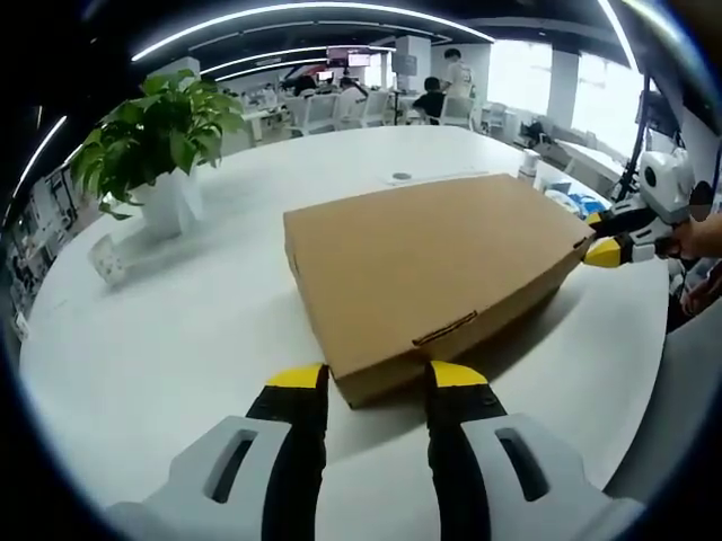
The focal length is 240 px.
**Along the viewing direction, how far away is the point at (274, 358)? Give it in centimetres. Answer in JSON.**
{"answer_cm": 19.1}

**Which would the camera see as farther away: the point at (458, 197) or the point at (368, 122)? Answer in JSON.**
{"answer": "point at (368, 122)"}

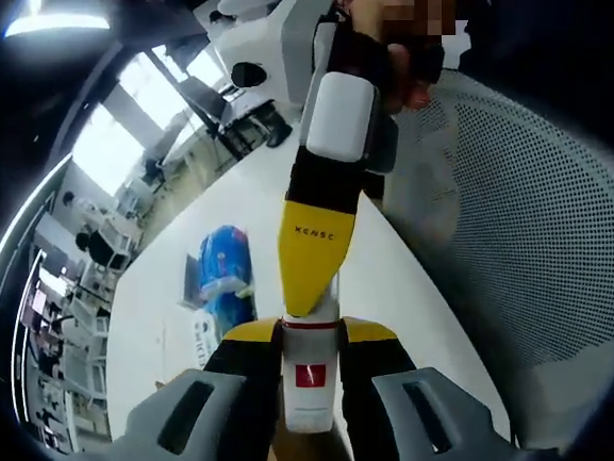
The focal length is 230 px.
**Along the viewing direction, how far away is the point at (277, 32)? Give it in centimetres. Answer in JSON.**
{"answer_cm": 8.0}

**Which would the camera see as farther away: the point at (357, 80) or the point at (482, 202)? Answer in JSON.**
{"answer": "point at (482, 202)"}

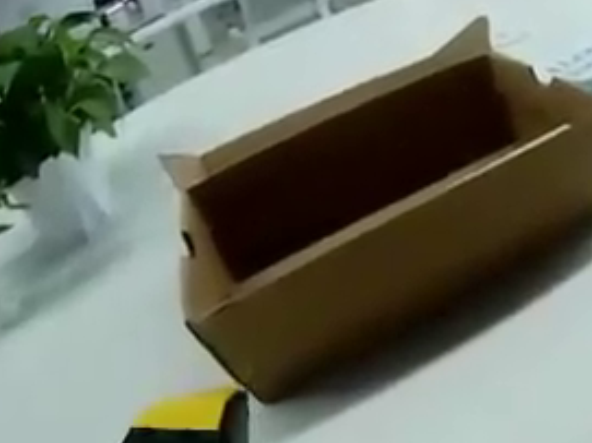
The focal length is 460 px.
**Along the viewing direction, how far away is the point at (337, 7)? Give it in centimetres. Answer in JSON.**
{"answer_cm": 266.9}

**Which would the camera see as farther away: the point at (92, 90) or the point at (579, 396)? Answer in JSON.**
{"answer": "point at (92, 90)"}

